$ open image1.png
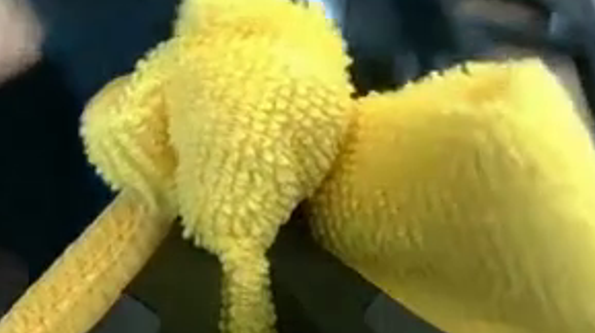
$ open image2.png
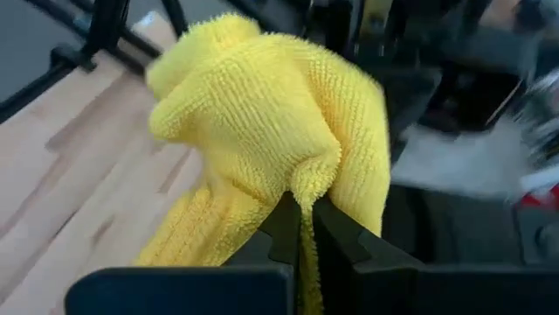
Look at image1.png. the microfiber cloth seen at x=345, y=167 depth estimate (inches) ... 3.7
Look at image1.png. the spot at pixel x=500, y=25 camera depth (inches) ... 21.3
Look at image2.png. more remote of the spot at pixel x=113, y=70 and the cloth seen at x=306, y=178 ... spot at pixel x=113, y=70
